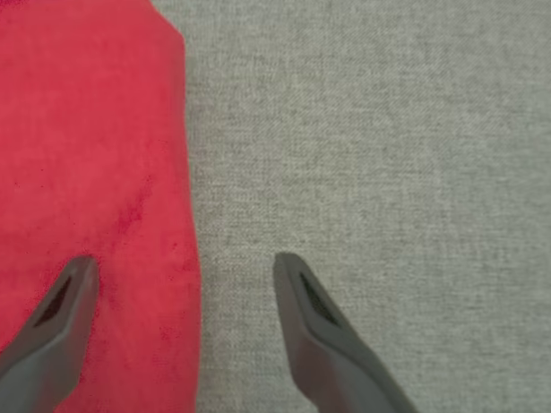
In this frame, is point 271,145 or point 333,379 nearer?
point 333,379

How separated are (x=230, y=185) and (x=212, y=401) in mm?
61

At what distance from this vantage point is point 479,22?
0.173m

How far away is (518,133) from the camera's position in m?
0.162

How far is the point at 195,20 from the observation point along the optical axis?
0.148 metres

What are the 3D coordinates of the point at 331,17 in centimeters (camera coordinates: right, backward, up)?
(1.8, -16.0, 6.3)

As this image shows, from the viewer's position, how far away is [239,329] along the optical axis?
0.122 m

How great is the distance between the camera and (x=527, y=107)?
166mm

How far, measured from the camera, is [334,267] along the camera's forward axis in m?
0.133

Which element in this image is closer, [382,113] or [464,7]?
[382,113]

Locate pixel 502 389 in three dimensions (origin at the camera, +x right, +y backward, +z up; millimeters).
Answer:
(61, -135, -51)

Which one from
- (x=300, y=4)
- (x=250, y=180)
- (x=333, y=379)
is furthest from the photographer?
(x=300, y=4)

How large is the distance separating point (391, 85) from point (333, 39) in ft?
0.078

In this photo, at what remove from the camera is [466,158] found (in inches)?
6.07

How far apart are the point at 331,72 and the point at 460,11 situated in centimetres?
5.4

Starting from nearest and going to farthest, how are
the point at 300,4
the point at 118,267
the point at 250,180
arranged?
the point at 118,267 < the point at 250,180 < the point at 300,4

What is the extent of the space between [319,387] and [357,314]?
51 mm

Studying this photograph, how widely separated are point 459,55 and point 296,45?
5.4cm

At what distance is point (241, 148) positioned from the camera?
0.451 ft

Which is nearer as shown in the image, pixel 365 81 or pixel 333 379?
pixel 333 379

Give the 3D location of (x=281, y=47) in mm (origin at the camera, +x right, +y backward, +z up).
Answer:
(1, -152, 52)

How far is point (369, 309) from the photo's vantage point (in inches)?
5.21
